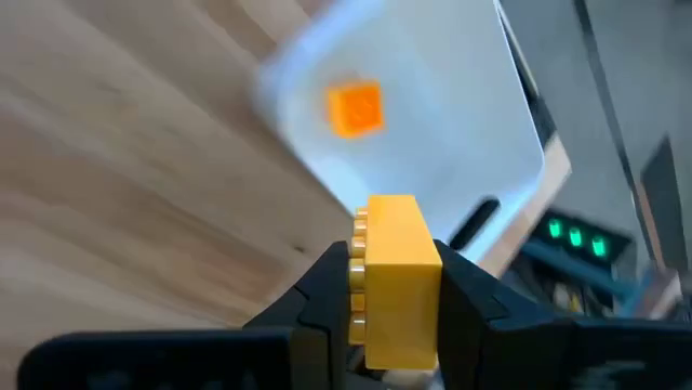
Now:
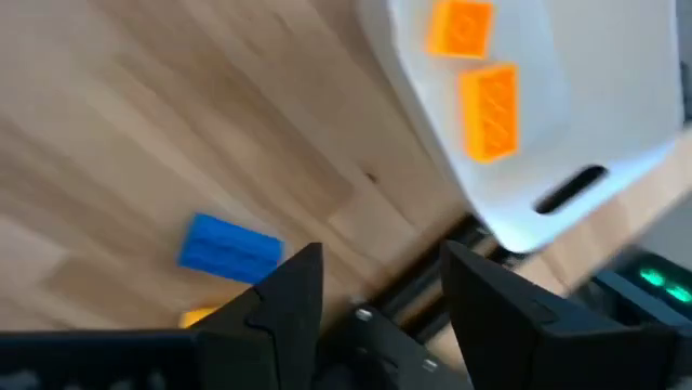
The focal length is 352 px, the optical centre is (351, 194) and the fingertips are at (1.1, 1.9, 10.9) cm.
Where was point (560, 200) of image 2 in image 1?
[468, 237]
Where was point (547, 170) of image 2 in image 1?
[449, 209]
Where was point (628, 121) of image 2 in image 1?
[506, 157]
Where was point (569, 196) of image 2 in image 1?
[476, 231]
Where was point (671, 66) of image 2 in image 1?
[521, 99]
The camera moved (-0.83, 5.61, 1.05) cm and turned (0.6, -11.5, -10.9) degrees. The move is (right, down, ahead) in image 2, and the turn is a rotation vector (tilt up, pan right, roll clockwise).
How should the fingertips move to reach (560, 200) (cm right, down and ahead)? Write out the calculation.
Match in image 1: (468, 237)
Lens distortion: small
Without the rotation = (468, 237) rotated by (-0.6, 11.5, 10.9) degrees = (541, 275)
Disparity in y = 275 - 200 = 75 px
Pixels from centre = 275 - 194 = 81 px
Depth = (focal length * move down - pixels from centre * move ahead) / disparity = (352 * 5.61 - 81 * 1.05) / 75 = (1974.72 - 85.05) / 75 = 1889.67 / 75 = 25.2 cm
Right of the camera = (x - centre x) * depth / focal length = (560 - 351) * 25.2 / 352 = 15.0 cm
Down from the camera = (y - centre y) * depth / focal length = (200 - 194) * 25.2 / 352 = 0.4 cm
Offset = (right, down, depth) - fingertips = (15.0, 0.4, 25.2) - (1.1, 1.9, 10.9) = (13.9, -1.5, 14.3) cm
Between the fingers? no
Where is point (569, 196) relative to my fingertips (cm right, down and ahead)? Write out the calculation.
Match in image 1: (476, 231)
Lens distortion: small
Without the rotation = (476, 231) rotated by (-0.6, 11.5, 10.9) degrees = (552, 271)
Disparity in y = 271 - 196 = 75 px
Pixels from centre = 271 - 194 = 77 px
Depth = (focal length * move down - pixels from centre * move ahead) / disparity = (352 * 5.61 - 77 * 1.05) / 75 = (1974.72 - 80.85) / 75 = 1893.87 / 75 = 25.3 cm
Right of the camera = (x - centre x) * depth / focal length = (569 - 351) * 25.3 / 352 = 15.7 cm
Down from the camera = (y - centre y) * depth / focal length = (196 - 194) * 25.3 / 352 = 0.1 cm
Offset = (right, down, depth) - fingertips = (15.7, 0.1, 25.3) - (1.1, 1.9, 10.9) = (14.6, -1.8, 14.4) cm
Between the fingers? no
